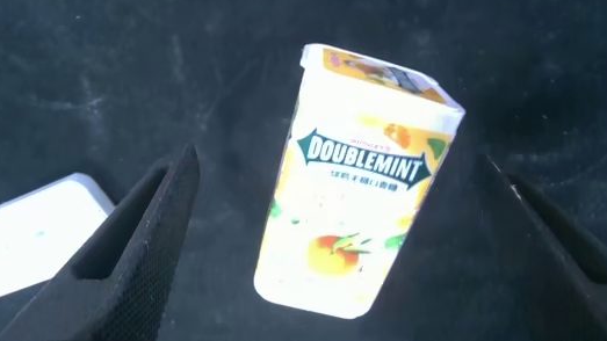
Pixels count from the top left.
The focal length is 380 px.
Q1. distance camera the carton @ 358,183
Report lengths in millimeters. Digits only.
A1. 101

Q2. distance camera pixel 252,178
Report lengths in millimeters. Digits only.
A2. 147

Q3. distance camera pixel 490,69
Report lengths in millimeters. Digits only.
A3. 124

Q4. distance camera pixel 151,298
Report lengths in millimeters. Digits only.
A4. 89

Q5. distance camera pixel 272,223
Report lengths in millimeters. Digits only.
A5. 109

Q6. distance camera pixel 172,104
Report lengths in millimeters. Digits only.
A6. 135

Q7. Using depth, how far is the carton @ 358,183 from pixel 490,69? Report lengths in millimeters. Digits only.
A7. 64

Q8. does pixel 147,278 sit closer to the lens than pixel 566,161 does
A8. Yes.

